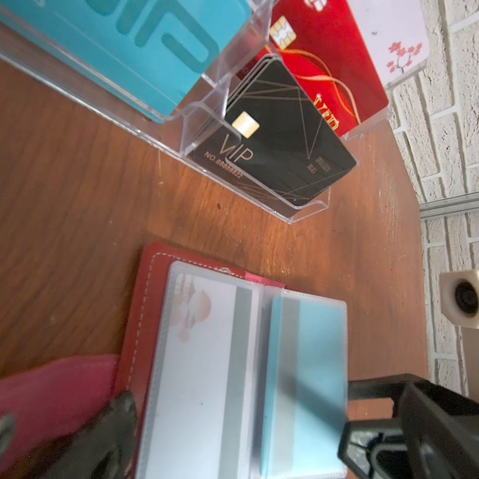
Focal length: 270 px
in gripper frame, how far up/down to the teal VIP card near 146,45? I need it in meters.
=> up 0.105 m
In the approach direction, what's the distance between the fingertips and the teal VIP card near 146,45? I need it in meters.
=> 0.053 m
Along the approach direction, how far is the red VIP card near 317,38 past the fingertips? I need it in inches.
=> 3.5 in
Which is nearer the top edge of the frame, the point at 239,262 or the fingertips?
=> the point at 239,262
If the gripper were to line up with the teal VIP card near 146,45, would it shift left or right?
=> left
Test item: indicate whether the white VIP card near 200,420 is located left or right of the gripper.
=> left
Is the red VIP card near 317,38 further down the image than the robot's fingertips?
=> no
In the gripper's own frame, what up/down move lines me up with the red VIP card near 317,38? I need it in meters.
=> up 0.113 m
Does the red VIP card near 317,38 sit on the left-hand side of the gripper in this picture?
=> no
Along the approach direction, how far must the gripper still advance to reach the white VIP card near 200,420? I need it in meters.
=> 0.010 m
